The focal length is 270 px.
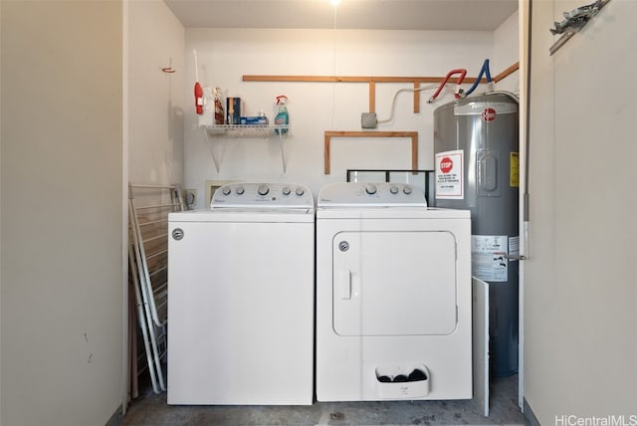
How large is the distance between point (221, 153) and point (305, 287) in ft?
4.59

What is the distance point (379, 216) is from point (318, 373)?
76 cm

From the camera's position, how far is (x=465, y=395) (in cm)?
122

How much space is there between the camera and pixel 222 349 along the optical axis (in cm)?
120

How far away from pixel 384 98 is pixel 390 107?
0.09 meters

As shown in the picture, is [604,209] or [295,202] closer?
[604,209]

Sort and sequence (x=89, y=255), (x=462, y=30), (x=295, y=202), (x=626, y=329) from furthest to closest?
(x=462, y=30), (x=295, y=202), (x=89, y=255), (x=626, y=329)

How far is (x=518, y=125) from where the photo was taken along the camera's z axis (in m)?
1.47

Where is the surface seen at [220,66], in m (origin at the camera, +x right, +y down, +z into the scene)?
(-0.76, -1.14, 2.08)

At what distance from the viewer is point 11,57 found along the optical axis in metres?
0.74

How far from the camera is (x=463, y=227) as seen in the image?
4.00 ft

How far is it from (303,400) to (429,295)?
29.4 inches

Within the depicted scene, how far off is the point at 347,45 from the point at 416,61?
550 millimetres

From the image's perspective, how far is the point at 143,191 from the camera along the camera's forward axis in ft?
5.30

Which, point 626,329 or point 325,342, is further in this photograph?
point 325,342

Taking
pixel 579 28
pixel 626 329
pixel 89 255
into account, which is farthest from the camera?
pixel 89 255

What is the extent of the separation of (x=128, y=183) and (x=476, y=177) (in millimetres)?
1822

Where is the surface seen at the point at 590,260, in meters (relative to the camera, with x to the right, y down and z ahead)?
(0.83, 0.14, 0.82)

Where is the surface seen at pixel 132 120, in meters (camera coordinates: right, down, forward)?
(-1.04, -0.52, 1.50)

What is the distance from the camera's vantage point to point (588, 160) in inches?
33.0

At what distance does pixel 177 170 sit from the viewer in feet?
6.64

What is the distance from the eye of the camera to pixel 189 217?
1188mm
